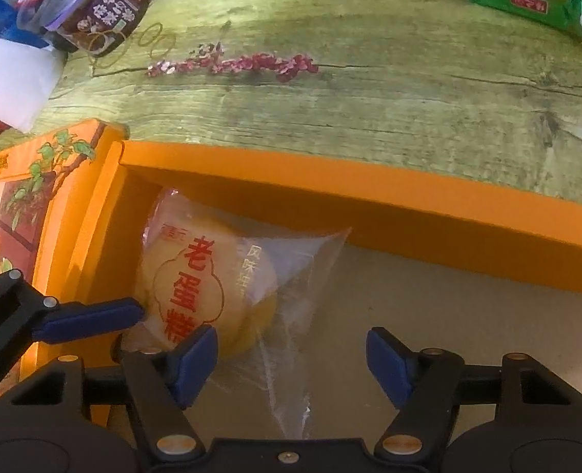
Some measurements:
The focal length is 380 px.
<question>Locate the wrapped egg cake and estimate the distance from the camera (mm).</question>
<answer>(207, 287), 163 mm</answer>
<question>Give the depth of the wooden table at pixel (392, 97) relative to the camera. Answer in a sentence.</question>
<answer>The wooden table at pixel (392, 97) sits about 202 mm away.</answer>
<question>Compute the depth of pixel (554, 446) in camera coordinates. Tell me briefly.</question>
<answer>Approximately 48 mm.</answer>
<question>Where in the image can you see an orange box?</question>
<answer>(392, 210)</answer>
